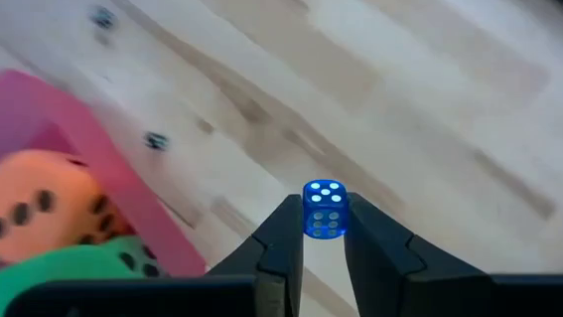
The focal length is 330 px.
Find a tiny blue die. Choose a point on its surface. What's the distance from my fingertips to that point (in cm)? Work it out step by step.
Where the fingertips would meet: pixel (329, 212), depth ≈ 10.9 cm
Tiny blue die: pixel (325, 208), depth ≈ 10.0 cm
Ahead = object depth - fingertip depth = 10.0 - 10.9 = -0.9 cm
Right of the fingertips ≈ -0.2 cm
Down from the fingertips ≈ -0.3 cm
Total distance = √(ahead² + right² + down²) = √((-0.9)² + (-0.2)² + (-0.3)²) = 1.0 cm
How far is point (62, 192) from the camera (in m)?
0.24
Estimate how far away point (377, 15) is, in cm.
29.5
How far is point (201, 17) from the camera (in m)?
0.32
